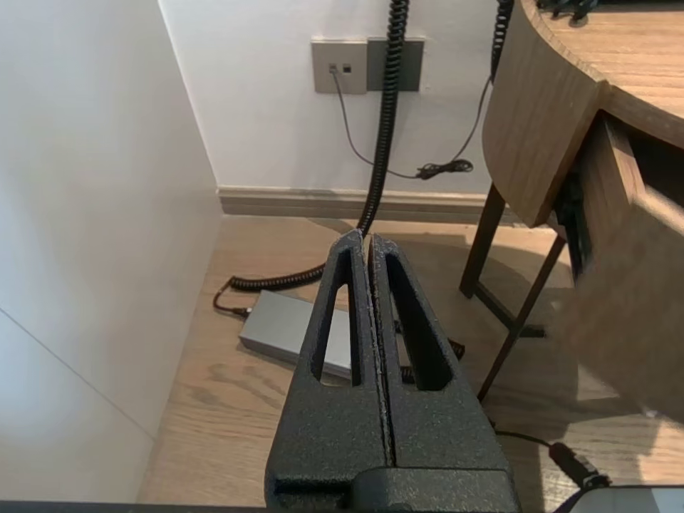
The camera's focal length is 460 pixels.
(1) Identify whichever of the point at (501, 255) and the point at (60, 415) lies farther from the camera.
Solution: the point at (501, 255)
(2) How much distance separates the camera from the point at (268, 268)? A rough figure will do. Say it as you would aloud.
Solution: nine hundred thirteen millimetres
(3) From the camera's point of view, is the point at (222, 164) or the point at (149, 414) farther away?
Solution: the point at (222, 164)
